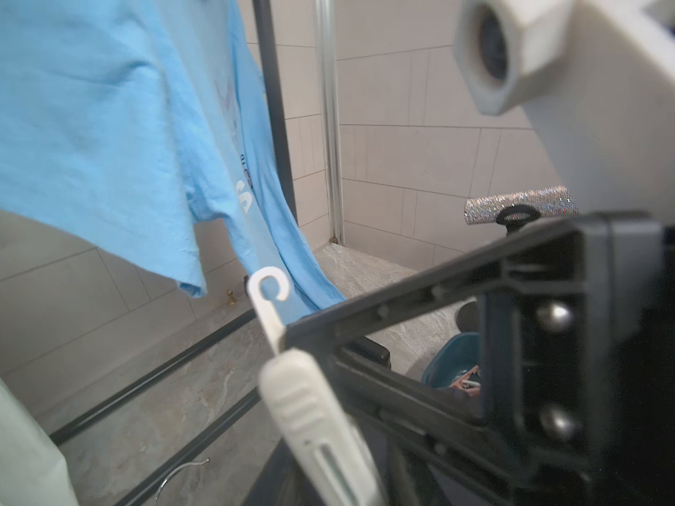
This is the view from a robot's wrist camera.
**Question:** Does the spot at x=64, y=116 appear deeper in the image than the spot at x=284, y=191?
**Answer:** No

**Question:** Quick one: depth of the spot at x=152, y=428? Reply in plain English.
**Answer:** The distance between the camera and the spot at x=152, y=428 comes out to 392 mm.

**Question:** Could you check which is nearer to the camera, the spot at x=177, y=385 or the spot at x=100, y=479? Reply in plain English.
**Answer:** Between the spot at x=177, y=385 and the spot at x=100, y=479, the one more in the foreground is the spot at x=100, y=479.

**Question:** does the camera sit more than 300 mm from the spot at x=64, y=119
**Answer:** No

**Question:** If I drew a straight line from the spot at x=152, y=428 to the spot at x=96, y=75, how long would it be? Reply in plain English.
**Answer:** The direct distance between the spot at x=152, y=428 and the spot at x=96, y=75 works out to 421 mm.

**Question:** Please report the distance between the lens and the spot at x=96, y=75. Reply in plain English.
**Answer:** The spot at x=96, y=75 is at a depth of 142 mm.

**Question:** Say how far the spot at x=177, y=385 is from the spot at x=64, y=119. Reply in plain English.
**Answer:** The distance of the spot at x=177, y=385 from the spot at x=64, y=119 is about 416 mm.

